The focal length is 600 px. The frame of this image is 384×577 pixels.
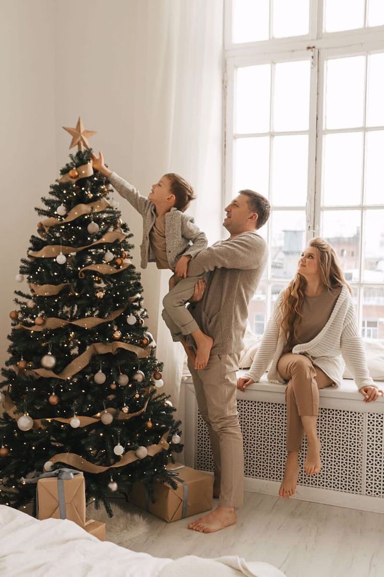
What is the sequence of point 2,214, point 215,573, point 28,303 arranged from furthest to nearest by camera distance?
1. point 2,214
2. point 28,303
3. point 215,573

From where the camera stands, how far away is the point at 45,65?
137 inches

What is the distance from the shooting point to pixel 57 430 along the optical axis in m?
2.46

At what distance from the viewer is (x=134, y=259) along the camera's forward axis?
3.33 metres

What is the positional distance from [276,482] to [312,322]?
0.83 metres

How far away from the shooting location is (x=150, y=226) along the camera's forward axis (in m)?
2.72

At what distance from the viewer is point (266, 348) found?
303 centimetres

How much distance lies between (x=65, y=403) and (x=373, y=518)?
1504 mm

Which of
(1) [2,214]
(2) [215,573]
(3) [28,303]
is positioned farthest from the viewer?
(1) [2,214]

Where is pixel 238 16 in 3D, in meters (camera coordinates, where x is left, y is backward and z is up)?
(-0.28, -3.61, 1.65)

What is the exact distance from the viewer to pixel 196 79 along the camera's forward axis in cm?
328

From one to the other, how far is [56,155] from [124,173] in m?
0.47

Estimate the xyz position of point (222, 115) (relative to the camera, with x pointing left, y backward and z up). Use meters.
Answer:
(-0.19, -3.62, 1.05)

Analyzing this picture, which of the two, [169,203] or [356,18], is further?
[356,18]

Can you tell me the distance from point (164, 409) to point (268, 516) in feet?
2.33

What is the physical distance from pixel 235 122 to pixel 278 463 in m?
2.01

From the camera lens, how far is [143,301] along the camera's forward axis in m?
3.29

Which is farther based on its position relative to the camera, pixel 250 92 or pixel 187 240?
pixel 250 92

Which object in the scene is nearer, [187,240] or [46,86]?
[187,240]

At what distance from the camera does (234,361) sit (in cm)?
276

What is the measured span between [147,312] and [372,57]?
1.89 m

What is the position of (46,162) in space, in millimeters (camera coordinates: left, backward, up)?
(860, -3508, 743)

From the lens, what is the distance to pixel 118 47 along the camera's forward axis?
3.45 m
